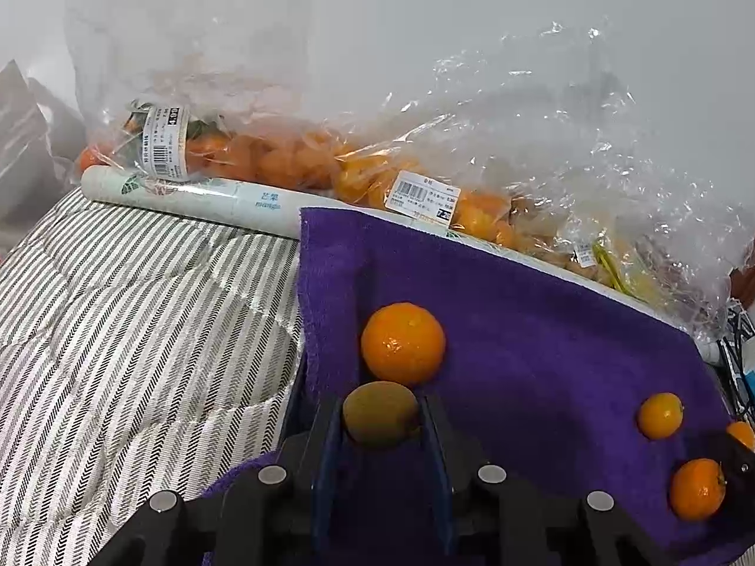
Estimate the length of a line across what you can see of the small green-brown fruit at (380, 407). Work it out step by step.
Actual size: about 2.1 cm
Opposite edges: (380, 381), (380, 445)
Size in pixels = 445 - 381 = 64 px
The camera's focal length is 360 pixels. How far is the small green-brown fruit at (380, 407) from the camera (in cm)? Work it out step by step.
Depth = focal length * actual size / size in pixels = 360 * 2.1 / 64 = 11.8 cm
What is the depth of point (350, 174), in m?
0.296
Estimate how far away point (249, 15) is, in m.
0.183
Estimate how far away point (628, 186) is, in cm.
28.5
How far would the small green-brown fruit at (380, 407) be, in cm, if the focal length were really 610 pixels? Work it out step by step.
Depth = focal length * actual size / size in pixels = 610 * 2.1 / 64 = 20.0 cm
